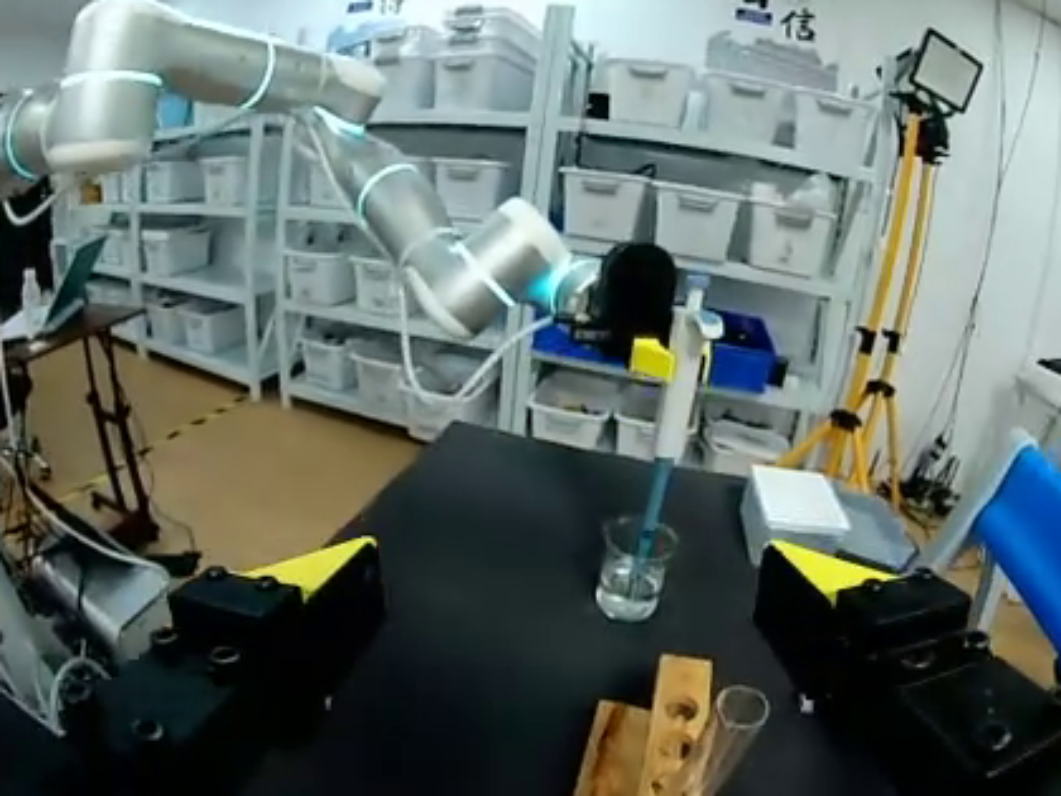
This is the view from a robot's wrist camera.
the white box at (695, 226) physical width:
24.7 cm
